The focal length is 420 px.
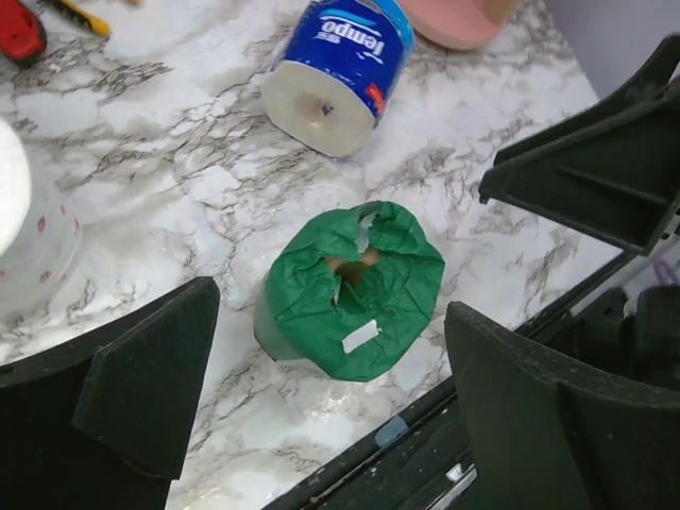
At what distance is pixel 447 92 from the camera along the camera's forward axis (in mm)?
498

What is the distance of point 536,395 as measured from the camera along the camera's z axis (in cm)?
8.1

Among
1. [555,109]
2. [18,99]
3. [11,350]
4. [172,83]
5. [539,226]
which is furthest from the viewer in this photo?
[555,109]

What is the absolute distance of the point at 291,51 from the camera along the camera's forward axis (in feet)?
1.062

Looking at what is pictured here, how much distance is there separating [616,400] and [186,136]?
0.381 meters

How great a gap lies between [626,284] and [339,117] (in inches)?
16.99

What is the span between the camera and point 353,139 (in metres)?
0.374

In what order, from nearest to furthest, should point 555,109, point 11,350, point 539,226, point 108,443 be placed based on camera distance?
point 108,443 < point 11,350 < point 539,226 < point 555,109

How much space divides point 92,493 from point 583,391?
91 mm

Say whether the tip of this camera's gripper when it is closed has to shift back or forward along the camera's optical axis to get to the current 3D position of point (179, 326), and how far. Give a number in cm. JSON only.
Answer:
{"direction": "back", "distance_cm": 3.1}

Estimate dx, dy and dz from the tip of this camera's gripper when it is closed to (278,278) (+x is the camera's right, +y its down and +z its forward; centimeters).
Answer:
(-3.2, -0.8, 9.9)

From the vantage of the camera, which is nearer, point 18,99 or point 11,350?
point 11,350

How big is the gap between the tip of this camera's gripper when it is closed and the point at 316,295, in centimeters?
9.9

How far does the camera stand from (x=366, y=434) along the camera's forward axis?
0.363m

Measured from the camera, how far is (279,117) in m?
0.387

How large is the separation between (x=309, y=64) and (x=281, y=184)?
0.114 metres

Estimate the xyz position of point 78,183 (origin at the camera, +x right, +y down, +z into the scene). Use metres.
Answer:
(-0.212, -0.062, 0.330)

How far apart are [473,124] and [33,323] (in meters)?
0.479

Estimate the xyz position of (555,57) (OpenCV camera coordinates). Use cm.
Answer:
(30.4, -29.0, 59.0)

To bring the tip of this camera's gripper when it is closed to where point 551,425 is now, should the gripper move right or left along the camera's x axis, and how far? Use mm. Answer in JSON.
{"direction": "right", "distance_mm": 44}

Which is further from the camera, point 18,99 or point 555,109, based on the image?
point 555,109

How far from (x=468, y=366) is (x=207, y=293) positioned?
0.293ft

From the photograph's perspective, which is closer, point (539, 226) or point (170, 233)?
point (170, 233)

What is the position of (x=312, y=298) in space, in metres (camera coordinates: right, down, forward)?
(-0.018, 0.022, 0.247)

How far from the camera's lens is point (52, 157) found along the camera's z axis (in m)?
0.328

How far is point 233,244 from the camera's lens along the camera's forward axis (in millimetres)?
362

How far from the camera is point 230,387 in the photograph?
33.3 centimetres
